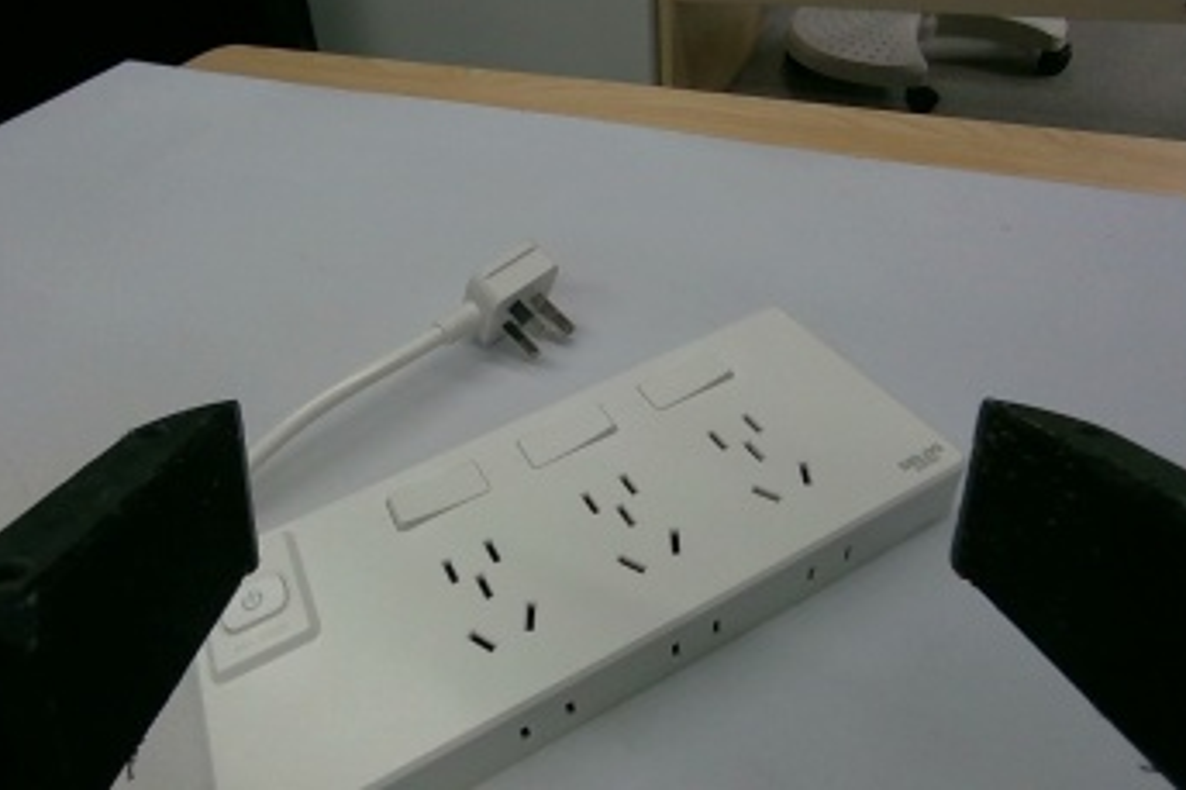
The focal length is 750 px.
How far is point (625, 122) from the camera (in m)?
0.47
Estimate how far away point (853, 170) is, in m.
0.37
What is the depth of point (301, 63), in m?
0.63
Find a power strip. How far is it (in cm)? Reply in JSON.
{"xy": [615, 532], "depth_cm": 20.6}
